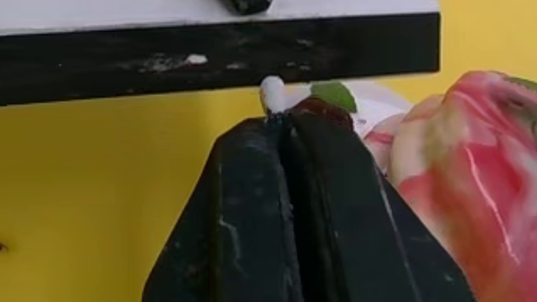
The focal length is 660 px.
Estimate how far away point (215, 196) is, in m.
0.074
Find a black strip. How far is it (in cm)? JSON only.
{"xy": [41, 68], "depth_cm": 10.1}
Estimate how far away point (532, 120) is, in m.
0.166
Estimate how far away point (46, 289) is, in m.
0.146
